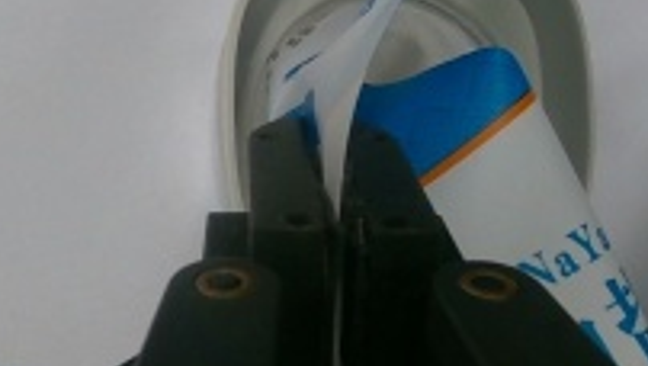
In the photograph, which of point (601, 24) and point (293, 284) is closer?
point (293, 284)

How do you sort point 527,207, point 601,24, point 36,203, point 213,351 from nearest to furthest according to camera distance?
1. point 213,351
2. point 527,207
3. point 36,203
4. point 601,24

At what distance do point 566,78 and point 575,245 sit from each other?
0.039m

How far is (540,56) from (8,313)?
0.183 meters

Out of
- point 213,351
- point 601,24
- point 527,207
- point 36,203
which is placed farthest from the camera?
point 601,24

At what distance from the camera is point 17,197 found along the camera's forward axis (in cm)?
22.6

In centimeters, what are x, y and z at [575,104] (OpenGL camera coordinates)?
(5.2, 1.6, -15.0)

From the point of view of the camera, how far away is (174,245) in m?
0.235

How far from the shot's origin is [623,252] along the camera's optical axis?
263mm

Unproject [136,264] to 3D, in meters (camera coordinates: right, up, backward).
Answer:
(-0.064, -0.028, -0.233)

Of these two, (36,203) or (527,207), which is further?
(36,203)

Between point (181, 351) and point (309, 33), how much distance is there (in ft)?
0.322

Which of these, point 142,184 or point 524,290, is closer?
point 524,290

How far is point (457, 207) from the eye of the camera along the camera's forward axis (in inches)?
5.19

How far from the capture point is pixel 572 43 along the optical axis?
0.145 metres

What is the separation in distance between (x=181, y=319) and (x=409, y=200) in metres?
0.037

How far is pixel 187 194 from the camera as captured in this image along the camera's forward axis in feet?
0.773

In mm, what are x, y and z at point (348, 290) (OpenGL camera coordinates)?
(3, -14, -91)

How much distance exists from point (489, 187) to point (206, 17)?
138mm

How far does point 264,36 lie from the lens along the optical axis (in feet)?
0.486

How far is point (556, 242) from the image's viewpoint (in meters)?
0.130

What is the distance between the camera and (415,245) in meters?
0.085

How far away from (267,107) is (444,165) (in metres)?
0.042
